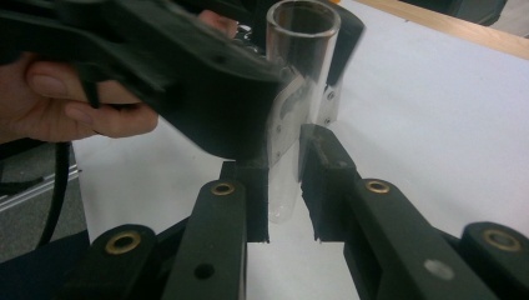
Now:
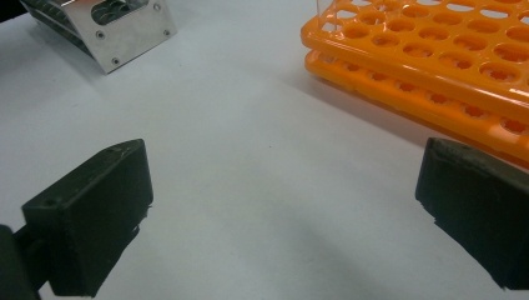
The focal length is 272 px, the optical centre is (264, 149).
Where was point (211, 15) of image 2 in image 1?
[374, 102]
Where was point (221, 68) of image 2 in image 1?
[414, 200]
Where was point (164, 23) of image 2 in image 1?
[329, 111]
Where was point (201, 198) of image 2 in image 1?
out of view
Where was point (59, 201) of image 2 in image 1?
on the gripper
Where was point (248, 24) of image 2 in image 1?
[431, 129]
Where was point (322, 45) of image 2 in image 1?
out of view
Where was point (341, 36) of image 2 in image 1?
out of view
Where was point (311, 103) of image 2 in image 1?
out of view
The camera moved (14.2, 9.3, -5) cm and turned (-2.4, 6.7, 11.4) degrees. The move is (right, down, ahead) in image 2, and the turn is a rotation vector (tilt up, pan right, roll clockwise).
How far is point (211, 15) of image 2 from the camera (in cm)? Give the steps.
Match in image 1: (374, 102)
Lens distortion: small
Without the rotation = (374, 102) rotated by (2.4, -6.7, -11.4) degrees = (327, 75)
Shift in x = 327 - 211 = 116 px
Pixels from centre = 327 - 264 = 63 px
Depth = (focal length * move right - pixels from centre * move ahead) / shift = (272 * 14.2 - 63 * (-5)) / 116 = (3862.4 - (-315)) / 116 = 4177.4 / 116 = 36.0 cm
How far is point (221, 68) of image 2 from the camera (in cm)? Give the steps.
Match in image 1: (414, 200)
Lens distortion: small
Without the rotation = (414, 200) rotated by (2.4, -6.7, -11.4) degrees = (380, 160)
Shift in x = 380 - 221 = 159 px
Pixels from centre = 380 - 264 = 116 px
Depth = (focal length * move right - pixels from centre * move ahead) / shift = (272 * 14.2 - 116 * (-5)) / 159 = (3862.4 - (-580)) / 159 = 4442.4 / 159 = 27.9 cm
